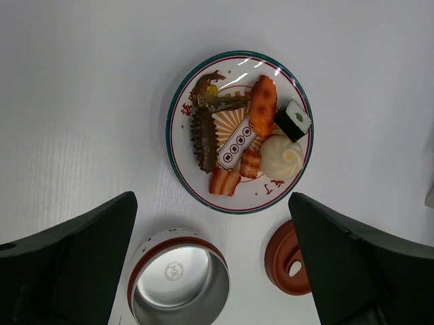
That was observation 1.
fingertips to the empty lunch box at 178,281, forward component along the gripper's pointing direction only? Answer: About 2.1 cm.
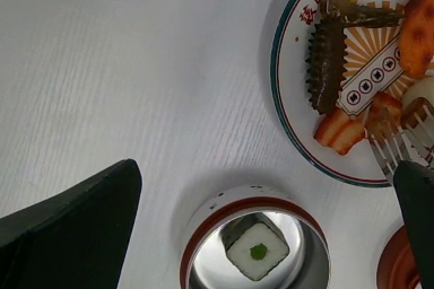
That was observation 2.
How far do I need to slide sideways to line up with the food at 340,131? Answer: Looks like 5.3 cm right.
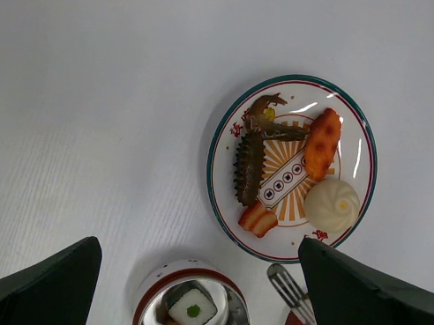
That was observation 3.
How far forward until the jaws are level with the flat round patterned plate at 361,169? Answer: Roughly 20.3 cm.
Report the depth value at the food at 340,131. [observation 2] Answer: 35.9 cm.
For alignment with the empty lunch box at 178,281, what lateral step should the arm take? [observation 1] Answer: It comes to 4.9 cm left.
